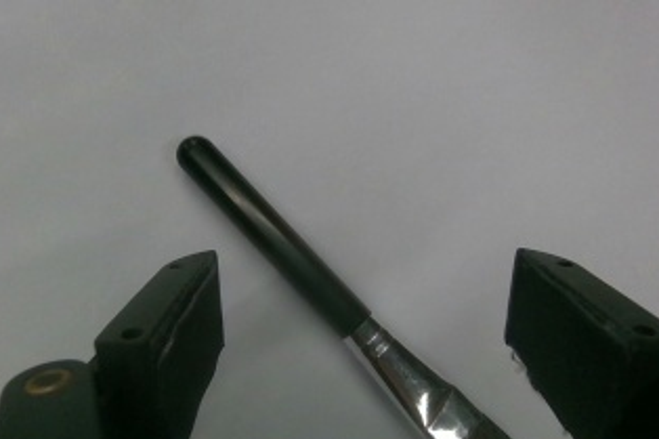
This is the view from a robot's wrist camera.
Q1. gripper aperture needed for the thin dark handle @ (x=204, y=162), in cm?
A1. Roughly 1.1 cm.

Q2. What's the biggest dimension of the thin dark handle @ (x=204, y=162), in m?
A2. Roughly 0.073 m.

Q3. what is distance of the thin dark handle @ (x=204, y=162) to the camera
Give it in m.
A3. Roughly 0.130 m.

